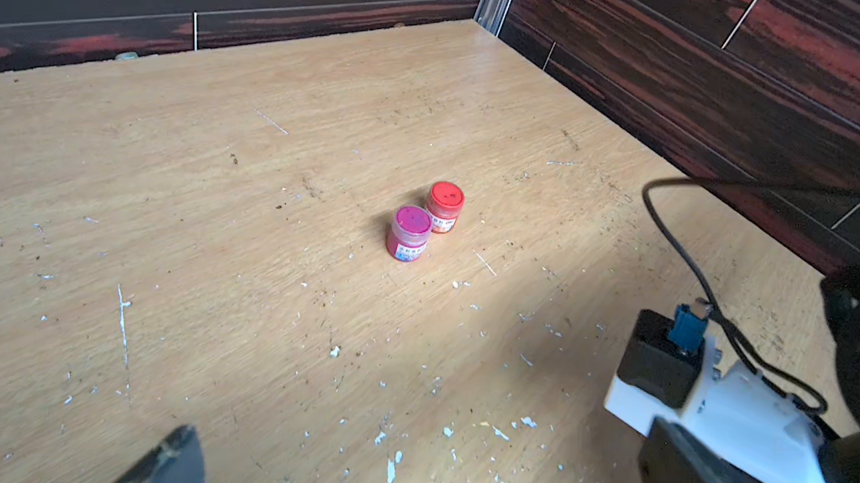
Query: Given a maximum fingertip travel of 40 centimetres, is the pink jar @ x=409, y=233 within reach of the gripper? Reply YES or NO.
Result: YES
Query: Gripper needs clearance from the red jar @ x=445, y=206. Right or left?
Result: Left
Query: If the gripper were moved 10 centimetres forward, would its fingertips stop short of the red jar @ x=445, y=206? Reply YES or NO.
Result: YES
